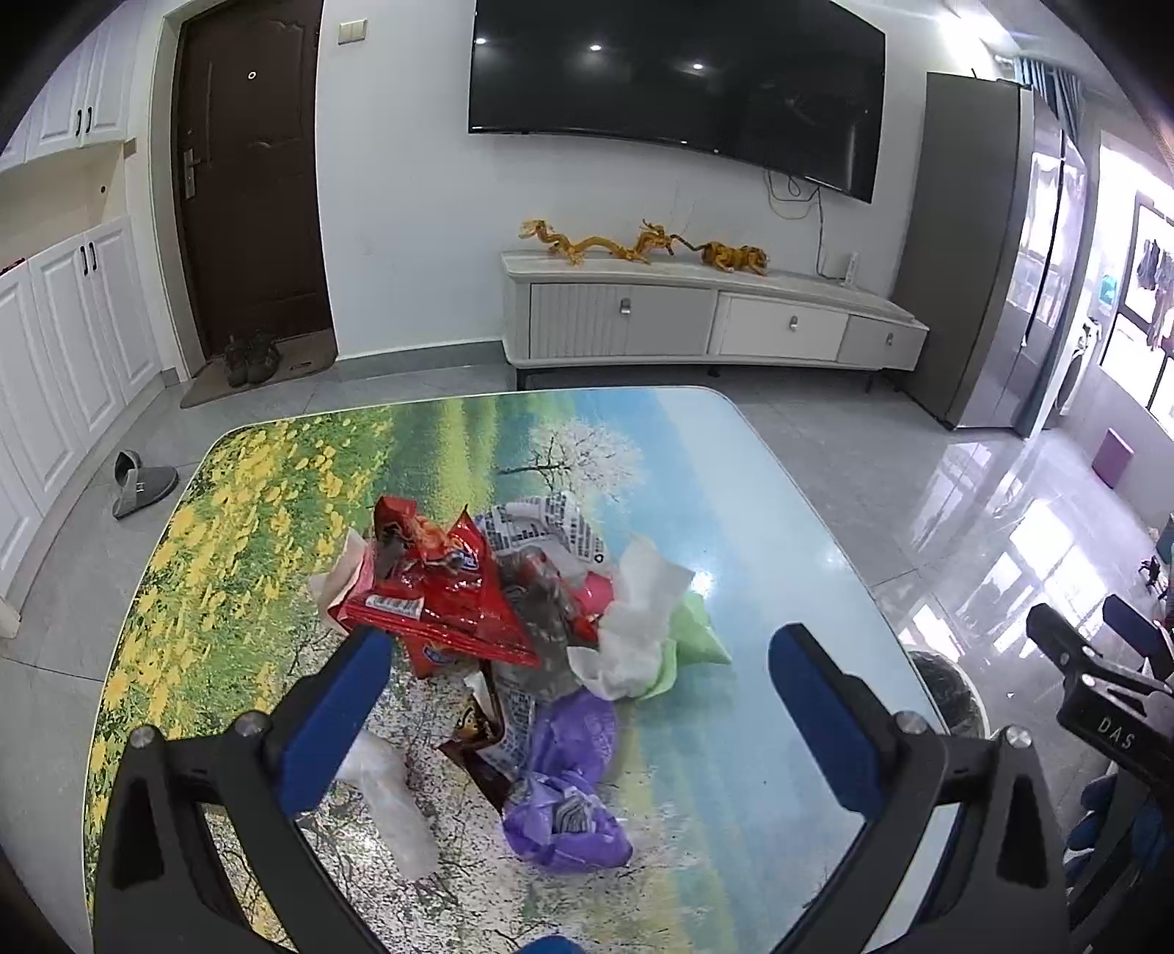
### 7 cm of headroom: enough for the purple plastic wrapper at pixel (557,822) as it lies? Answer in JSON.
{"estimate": true}

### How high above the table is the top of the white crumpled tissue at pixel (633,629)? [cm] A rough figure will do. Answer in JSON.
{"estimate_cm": 8}

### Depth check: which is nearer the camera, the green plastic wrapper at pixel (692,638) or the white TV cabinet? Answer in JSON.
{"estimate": "green plastic wrapper"}

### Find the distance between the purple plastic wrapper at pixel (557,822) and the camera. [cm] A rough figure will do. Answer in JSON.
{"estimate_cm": 14}

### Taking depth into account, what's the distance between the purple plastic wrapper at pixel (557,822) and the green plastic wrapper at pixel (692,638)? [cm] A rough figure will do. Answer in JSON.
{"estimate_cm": 12}

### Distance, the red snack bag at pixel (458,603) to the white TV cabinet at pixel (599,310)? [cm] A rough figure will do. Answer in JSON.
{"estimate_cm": 118}

